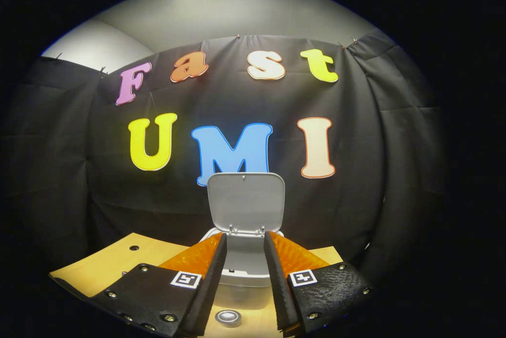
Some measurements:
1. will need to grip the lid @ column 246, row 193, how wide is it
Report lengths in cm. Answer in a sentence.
I'd put it at 19.8 cm.
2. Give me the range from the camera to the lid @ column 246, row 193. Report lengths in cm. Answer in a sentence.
It's roughly 38.0 cm from the lens.
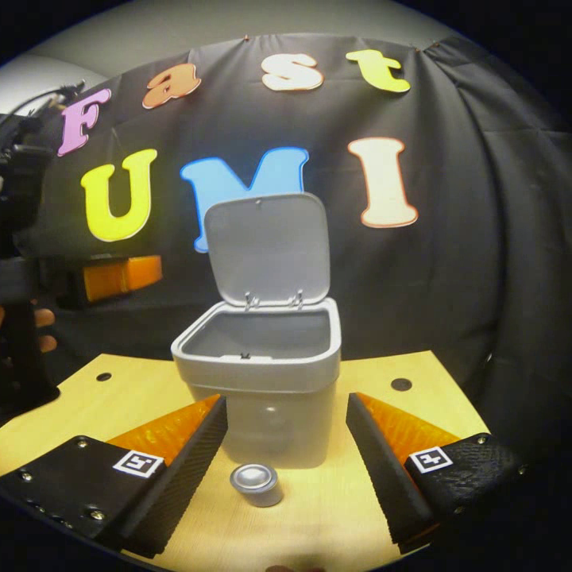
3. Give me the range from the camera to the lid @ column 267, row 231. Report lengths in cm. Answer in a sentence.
It's roughly 38.7 cm from the lens.
